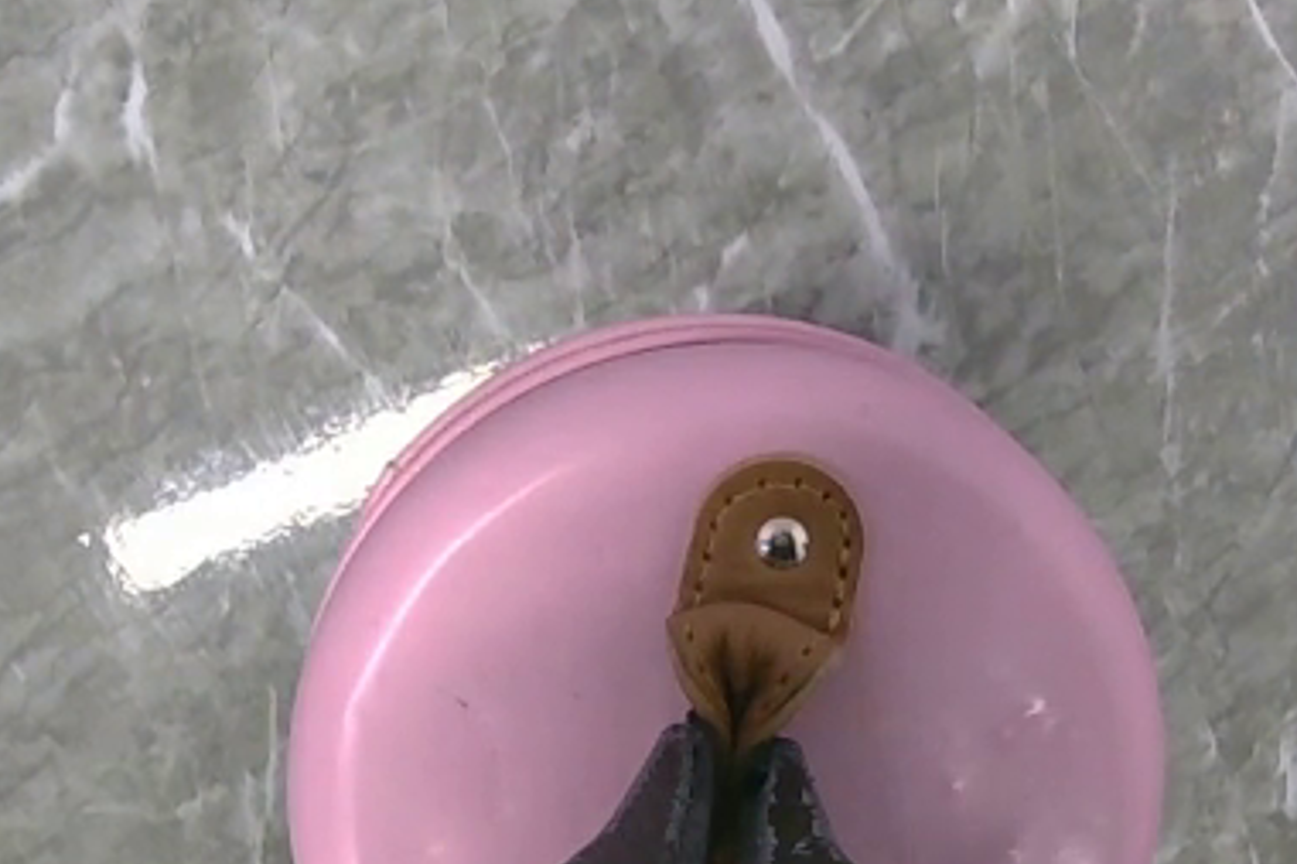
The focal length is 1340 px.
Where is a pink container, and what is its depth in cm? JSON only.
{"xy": [486, 698], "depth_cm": 15.6}
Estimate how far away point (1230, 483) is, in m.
0.345
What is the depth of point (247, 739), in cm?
32.4
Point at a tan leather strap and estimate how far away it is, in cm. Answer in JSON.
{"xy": [759, 619], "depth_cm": 14.5}
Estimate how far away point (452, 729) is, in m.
0.157
